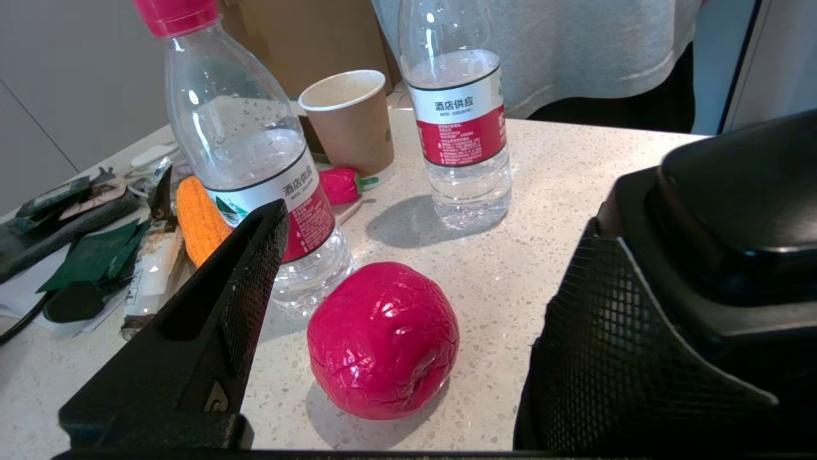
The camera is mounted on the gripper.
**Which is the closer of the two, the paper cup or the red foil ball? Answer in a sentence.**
Between the paper cup and the red foil ball, the one closer to the camera is the red foil ball.

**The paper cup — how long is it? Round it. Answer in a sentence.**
The overall length of the paper cup works out to 11cm.

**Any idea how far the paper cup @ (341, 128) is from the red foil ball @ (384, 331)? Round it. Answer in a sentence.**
The real-world distance between the paper cup @ (341, 128) and the red foil ball @ (384, 331) is approximately 22cm.

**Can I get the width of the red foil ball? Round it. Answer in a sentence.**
The real-world width of the red foil ball is close to 8cm.

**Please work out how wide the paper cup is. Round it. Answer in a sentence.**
The width across the paper cup works out to 7cm.

